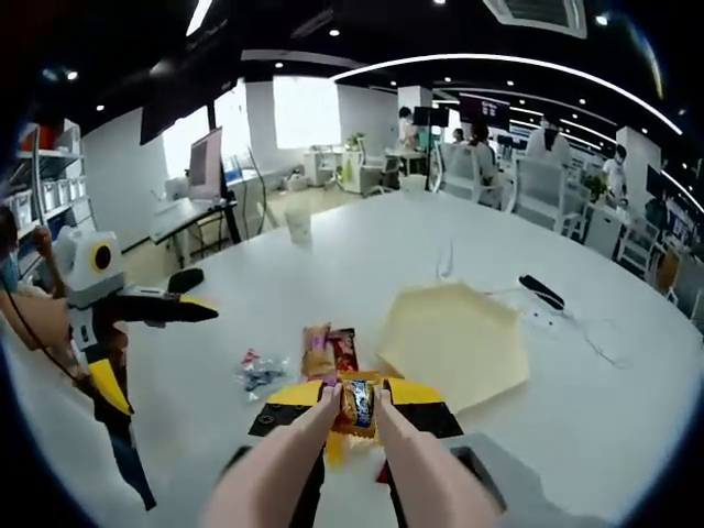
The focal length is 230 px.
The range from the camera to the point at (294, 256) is 0.521 metres.
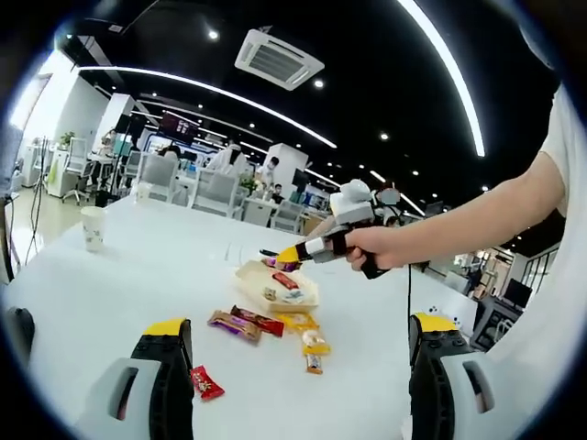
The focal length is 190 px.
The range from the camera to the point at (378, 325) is 0.427 metres.
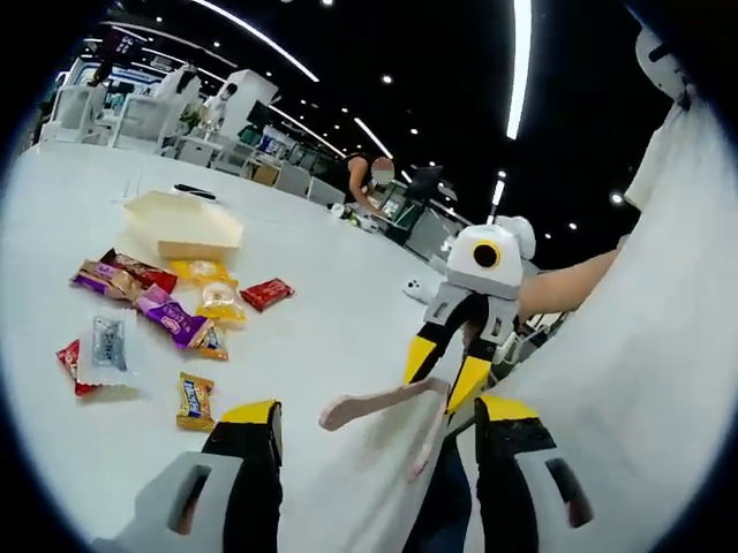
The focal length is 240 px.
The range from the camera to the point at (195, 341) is 0.155 metres.
